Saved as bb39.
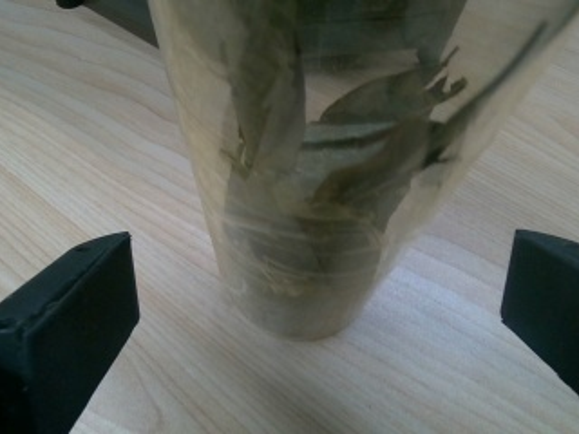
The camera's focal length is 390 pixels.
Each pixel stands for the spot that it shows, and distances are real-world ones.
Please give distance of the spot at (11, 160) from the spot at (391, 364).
19.6 cm.

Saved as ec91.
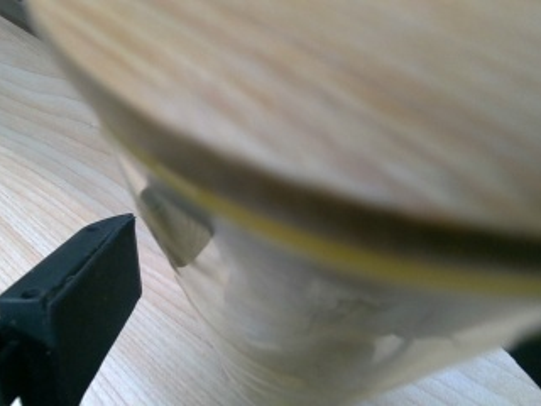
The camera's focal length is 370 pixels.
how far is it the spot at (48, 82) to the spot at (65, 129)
5.1 cm.

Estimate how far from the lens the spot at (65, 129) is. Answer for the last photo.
22.5 cm.

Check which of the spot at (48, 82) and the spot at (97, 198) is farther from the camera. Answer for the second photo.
The spot at (48, 82).

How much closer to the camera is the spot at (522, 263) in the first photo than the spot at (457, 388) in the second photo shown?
7.1 cm.

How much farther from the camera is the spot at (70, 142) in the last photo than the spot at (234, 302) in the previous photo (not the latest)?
6.2 cm.

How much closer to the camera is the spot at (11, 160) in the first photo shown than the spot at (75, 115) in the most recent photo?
4.6 cm.

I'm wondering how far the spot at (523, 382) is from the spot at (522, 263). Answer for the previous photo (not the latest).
9.6 cm.

